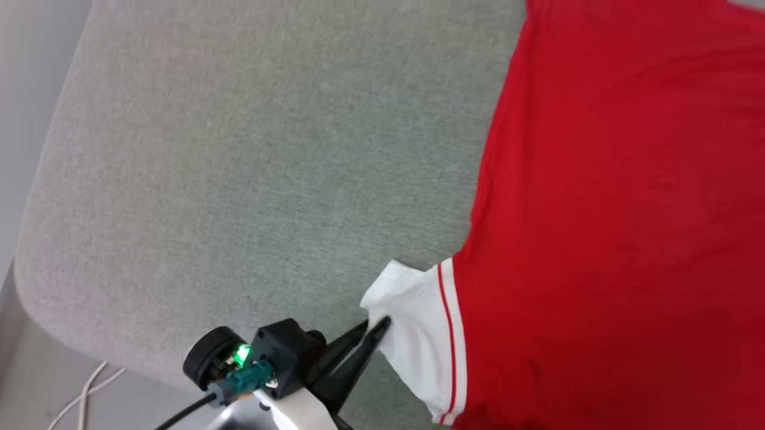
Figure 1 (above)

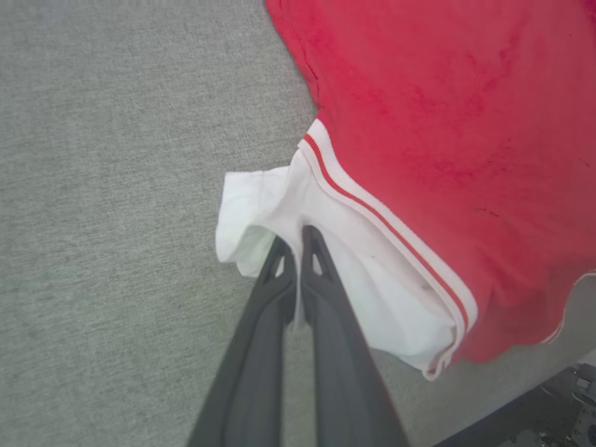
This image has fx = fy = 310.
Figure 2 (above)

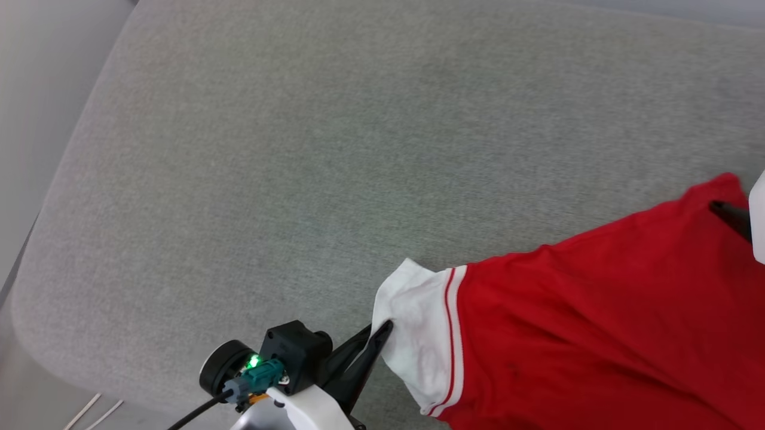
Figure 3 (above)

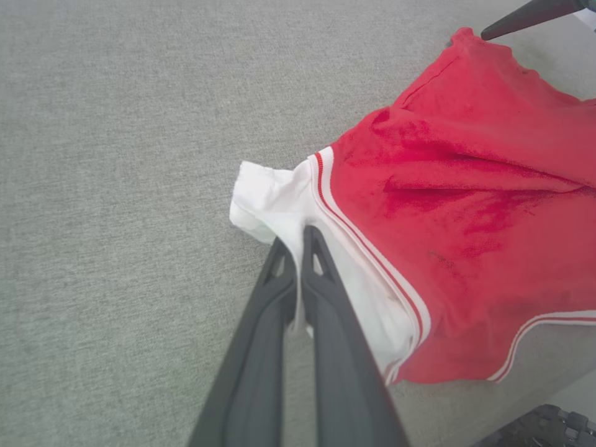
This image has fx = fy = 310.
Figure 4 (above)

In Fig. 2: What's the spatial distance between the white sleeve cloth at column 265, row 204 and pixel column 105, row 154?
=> 8.5 cm
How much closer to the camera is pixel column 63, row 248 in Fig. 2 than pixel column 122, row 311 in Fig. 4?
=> 2.3 cm
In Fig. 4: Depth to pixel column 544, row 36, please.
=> 36.4 cm
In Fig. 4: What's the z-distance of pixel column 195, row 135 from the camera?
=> 21.2 cm
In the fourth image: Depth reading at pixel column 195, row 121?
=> 21.7 cm
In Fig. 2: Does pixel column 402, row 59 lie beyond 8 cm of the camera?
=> yes
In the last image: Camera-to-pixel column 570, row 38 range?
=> 38.1 cm
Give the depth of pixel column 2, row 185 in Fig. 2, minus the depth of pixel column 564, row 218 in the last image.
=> -9.4 cm
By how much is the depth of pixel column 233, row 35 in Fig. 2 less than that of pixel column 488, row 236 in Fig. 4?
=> 3.5 cm
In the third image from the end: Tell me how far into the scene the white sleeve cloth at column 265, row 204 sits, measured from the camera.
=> 14.7 cm
